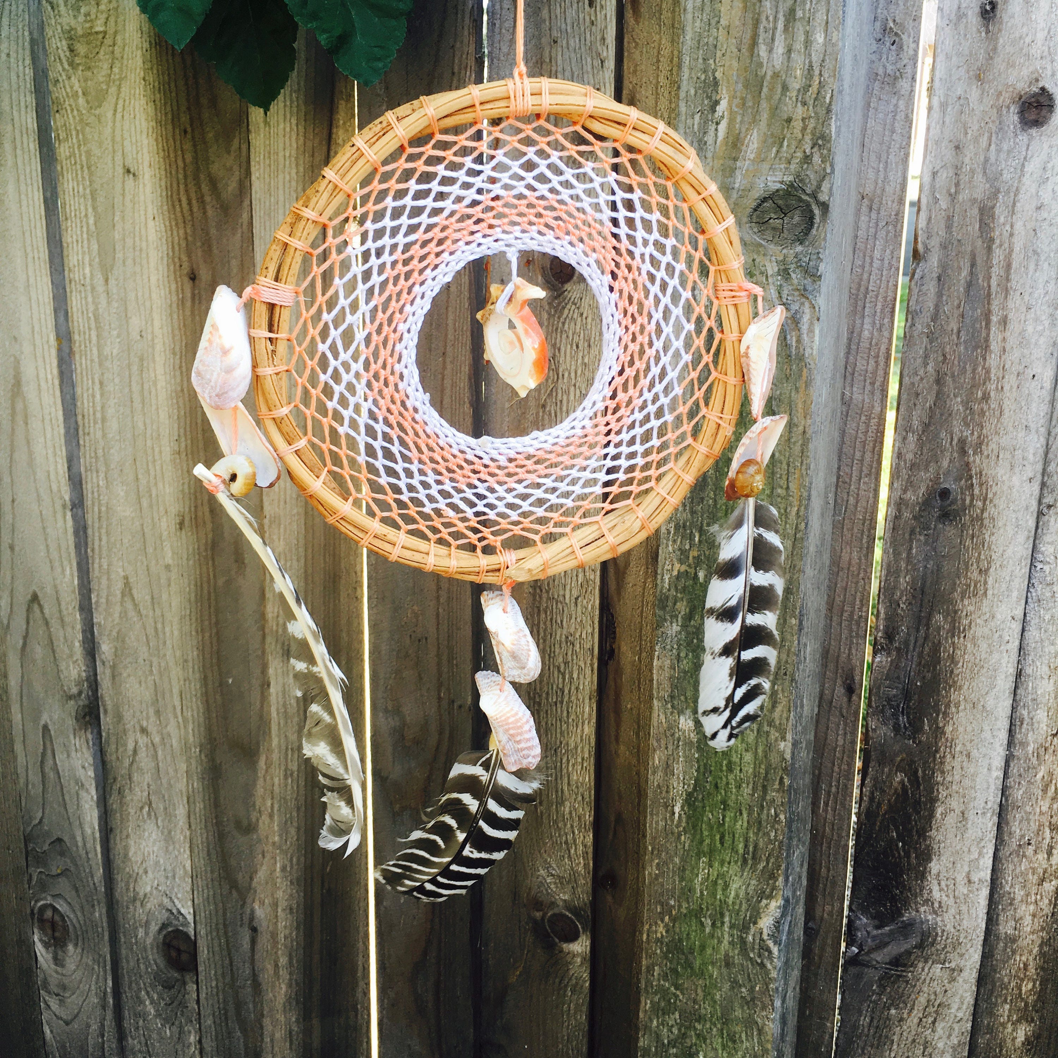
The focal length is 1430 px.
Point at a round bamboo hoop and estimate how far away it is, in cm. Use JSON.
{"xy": [331, 204], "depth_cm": 83.2}
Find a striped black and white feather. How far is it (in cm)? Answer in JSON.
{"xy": [315, 695], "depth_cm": 89.8}
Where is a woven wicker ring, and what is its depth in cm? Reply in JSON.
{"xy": [450, 225], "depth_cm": 88.0}
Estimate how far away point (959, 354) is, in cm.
101.2
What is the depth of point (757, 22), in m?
0.950
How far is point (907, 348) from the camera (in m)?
1.023
